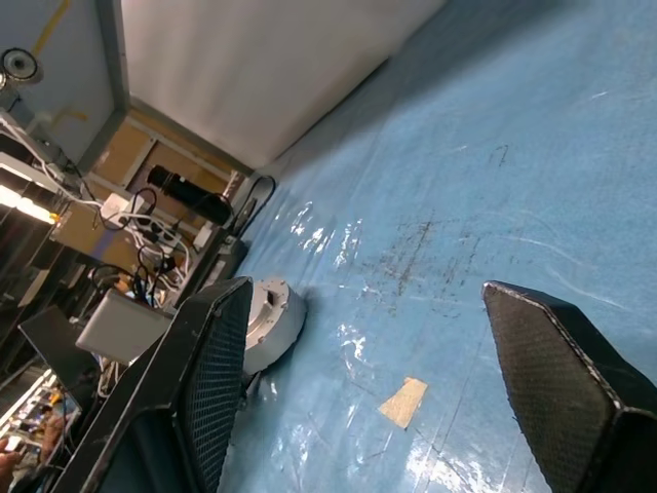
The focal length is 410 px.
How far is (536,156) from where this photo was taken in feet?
0.669

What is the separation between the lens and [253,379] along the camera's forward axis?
0.353m

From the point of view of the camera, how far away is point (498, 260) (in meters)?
0.190

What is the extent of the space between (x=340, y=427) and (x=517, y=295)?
0.535ft

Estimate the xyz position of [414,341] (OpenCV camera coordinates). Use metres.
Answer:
(0.046, 0.049, 0.209)

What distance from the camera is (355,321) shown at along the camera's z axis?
26.6 cm

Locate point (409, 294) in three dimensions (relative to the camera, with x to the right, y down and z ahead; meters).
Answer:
(0.049, 0.027, 0.235)

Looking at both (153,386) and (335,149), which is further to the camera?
(335,149)

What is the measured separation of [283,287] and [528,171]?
199mm

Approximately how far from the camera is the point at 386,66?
503mm

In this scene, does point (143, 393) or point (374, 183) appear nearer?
point (143, 393)

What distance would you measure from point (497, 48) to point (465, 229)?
16.4 centimetres

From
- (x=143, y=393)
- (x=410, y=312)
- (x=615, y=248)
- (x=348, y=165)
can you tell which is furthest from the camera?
(x=348, y=165)

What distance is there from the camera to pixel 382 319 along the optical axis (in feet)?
0.795

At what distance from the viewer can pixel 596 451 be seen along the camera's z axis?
63 mm

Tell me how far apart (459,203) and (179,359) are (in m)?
0.207

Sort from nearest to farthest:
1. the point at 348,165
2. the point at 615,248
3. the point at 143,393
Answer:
the point at 143,393 → the point at 615,248 → the point at 348,165

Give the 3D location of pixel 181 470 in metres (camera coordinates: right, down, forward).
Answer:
(-0.022, 0.035, 0.063)

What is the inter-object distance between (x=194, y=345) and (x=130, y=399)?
1.2 centimetres

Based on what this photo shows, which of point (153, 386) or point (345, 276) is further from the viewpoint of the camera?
point (345, 276)

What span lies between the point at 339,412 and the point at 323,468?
3.0 cm

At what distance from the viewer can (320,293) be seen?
336 mm

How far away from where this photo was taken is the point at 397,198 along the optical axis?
30.8cm
